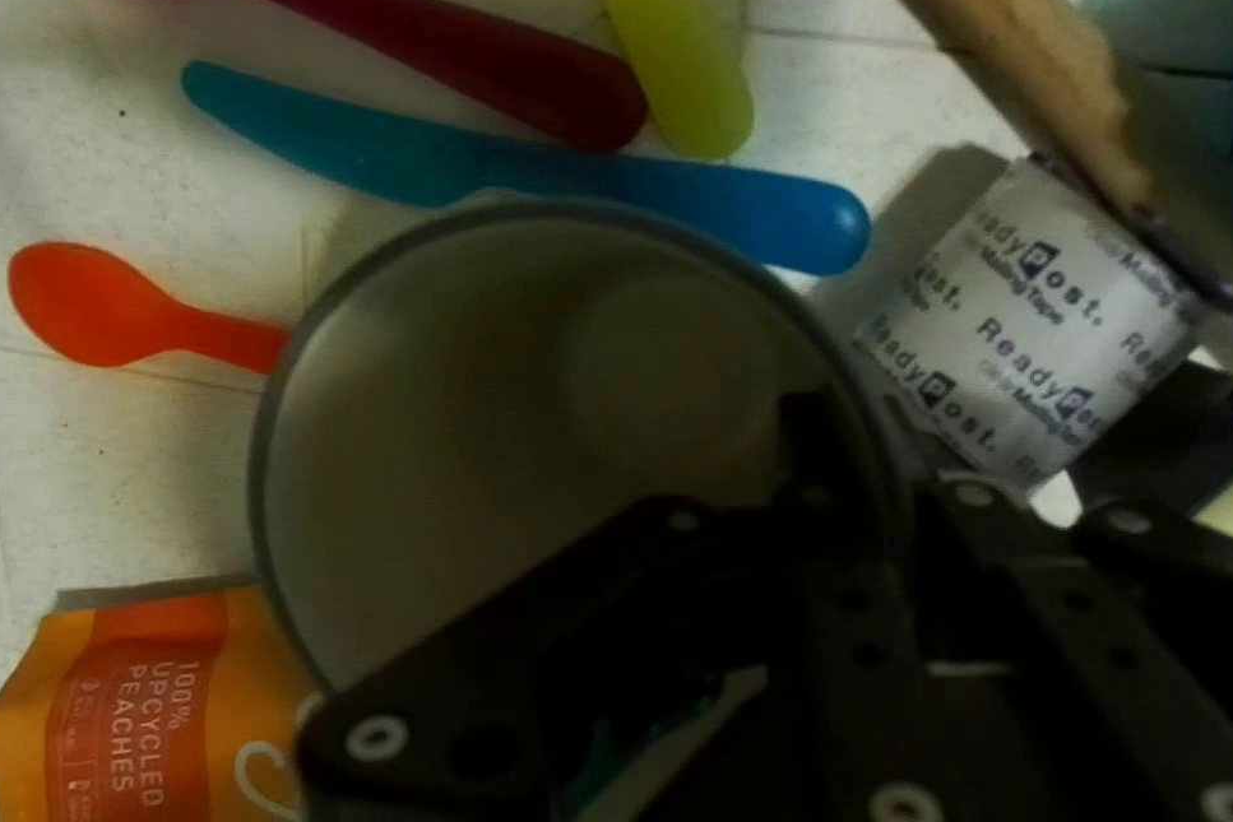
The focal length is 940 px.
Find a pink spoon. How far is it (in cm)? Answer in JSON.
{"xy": [403, 32], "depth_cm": 21.9}
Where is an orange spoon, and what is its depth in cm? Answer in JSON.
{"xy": [98, 302], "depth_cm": 26.1}
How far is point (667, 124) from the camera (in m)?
0.215
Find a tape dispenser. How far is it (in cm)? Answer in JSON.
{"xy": [1023, 325], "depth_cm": 18.1}
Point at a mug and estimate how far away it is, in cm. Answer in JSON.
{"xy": [403, 502], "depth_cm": 18.2}
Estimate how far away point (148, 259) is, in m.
0.255
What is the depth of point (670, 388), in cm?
21.5
